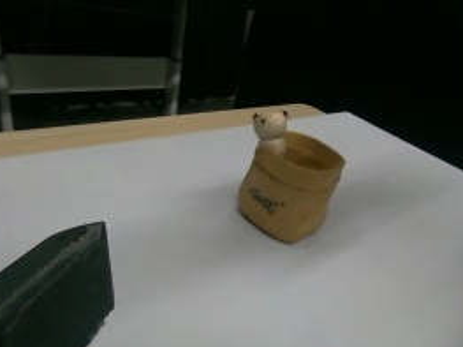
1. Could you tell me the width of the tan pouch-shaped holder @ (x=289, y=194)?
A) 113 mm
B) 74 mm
B)
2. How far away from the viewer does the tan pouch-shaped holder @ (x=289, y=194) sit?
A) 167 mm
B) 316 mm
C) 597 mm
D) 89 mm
B)
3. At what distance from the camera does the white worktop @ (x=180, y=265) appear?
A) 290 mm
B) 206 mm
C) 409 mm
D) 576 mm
A)
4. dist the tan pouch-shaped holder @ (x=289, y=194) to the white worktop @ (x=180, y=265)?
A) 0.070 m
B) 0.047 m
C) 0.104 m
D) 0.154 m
C)
